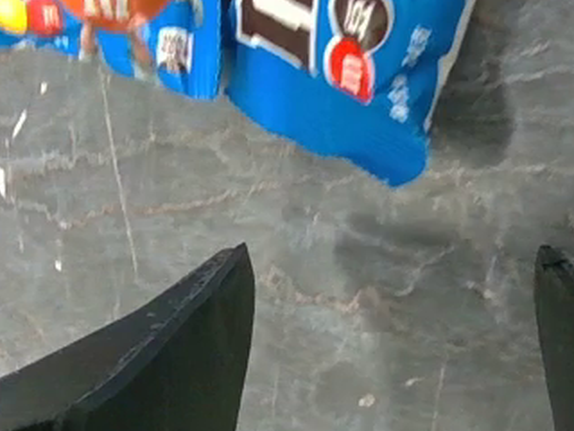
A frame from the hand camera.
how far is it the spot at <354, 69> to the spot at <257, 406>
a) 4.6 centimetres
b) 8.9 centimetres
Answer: b)
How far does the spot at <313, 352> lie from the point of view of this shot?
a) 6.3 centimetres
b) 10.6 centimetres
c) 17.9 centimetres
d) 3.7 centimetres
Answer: c)
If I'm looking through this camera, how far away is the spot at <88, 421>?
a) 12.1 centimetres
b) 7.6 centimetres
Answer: b)
